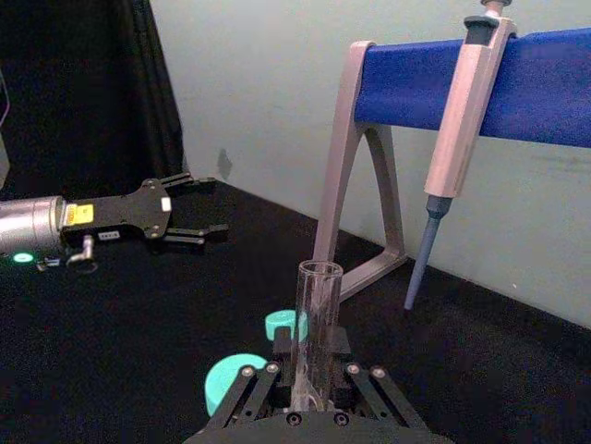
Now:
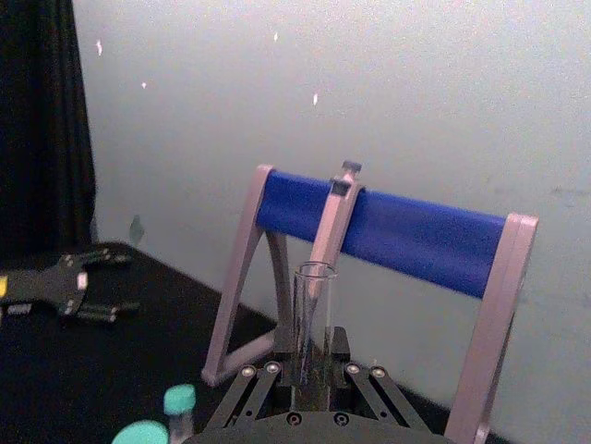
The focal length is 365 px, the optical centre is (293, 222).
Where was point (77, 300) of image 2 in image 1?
[162, 224]
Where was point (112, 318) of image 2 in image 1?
[200, 241]
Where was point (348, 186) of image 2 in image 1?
[494, 26]
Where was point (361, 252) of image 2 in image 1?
[513, 131]
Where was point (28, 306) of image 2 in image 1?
[115, 233]
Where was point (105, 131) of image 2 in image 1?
[182, 62]
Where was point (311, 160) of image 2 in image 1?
[419, 36]
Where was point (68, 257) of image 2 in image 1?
[149, 182]
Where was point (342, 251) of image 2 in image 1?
[481, 133]
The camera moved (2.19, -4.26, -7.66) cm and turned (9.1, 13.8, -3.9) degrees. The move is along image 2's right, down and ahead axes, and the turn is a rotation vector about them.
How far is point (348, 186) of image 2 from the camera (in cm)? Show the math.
In image 1: (494, 26)
Lens distortion: small
With the camera's turn undone = (494, 26) rotated by (-9.1, -13.8, 3.9) degrees = (391, 118)
Parallax in y = 118 - 186 = -68 px
Pixels from centre = 118 - 222 = -104 px
Depth = (focal length * move down - pixels from centre * move ahead) / parallax = (365 * (-4.26) - (-104) * (-7.66)) / (-68) = (-1554.9 - 796.64) / (-68) = -2351.54 / (-68) = 34.6 cm
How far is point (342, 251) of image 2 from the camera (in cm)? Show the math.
In image 1: (481, 133)
Lens distortion: small
With the camera's turn undone = (481, 133) rotated by (-9.1, -13.8, 3.9) degrees = (380, 206)
Parallax in y = 206 - 251 = -45 px
Pixels from centre = 206 - 222 = -16 px
Depth = (focal length * move down - pixels from centre * move ahead) / parallax = (365 * (-4.26) - (-16) * (-7.66)) / (-45) = (-1554.9 - 122.56) / (-45) = -1677.46 / (-45) = 37.3 cm
